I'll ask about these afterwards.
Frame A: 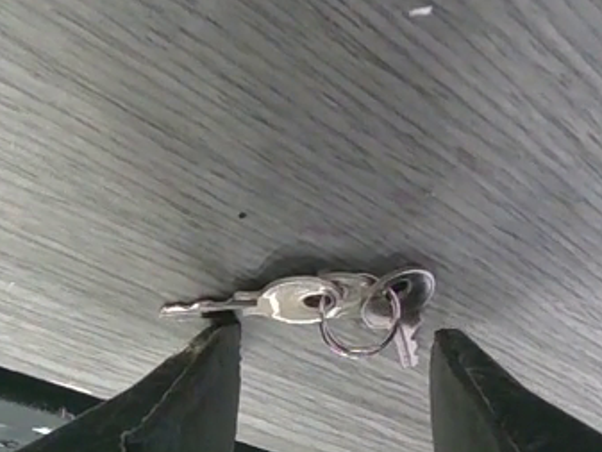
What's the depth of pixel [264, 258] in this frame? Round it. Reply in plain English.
13 cm, roughly.
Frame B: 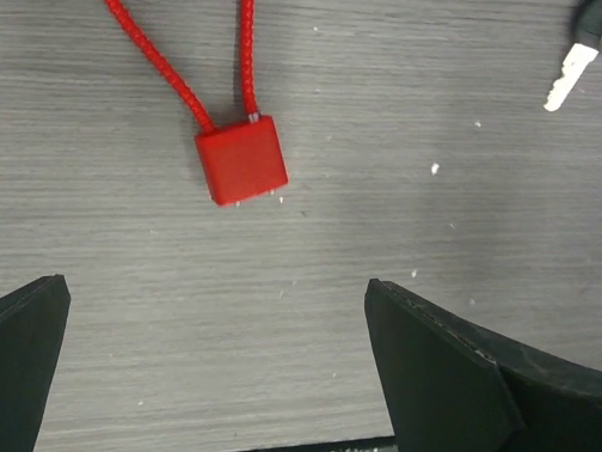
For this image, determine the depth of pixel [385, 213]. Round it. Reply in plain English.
28 cm or so.
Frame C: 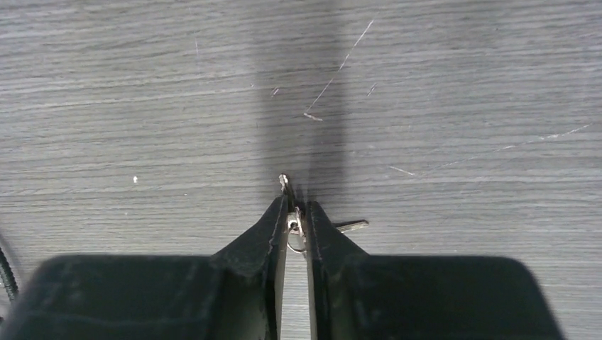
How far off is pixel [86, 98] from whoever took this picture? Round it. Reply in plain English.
Roughly 14 cm.
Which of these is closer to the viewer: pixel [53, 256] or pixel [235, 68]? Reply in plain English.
Pixel [235, 68].
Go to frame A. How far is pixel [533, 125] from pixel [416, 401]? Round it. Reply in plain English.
My estimate is 8 cm.
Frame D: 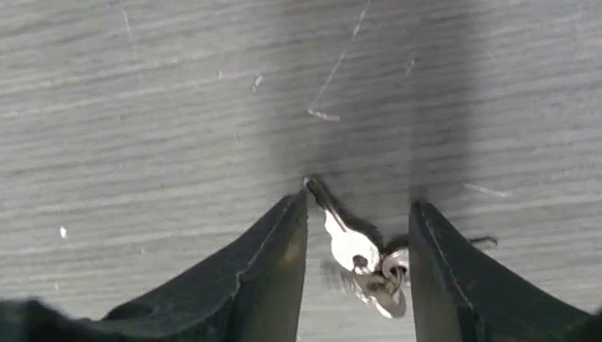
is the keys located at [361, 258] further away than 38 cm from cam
No.
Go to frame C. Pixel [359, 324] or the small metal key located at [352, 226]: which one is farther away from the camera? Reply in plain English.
Probably the small metal key located at [352, 226].
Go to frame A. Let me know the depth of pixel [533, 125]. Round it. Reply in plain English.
Approximately 11 cm.
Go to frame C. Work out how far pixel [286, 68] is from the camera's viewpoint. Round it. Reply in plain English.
12 cm from the camera.
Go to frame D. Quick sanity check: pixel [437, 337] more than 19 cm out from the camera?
No.
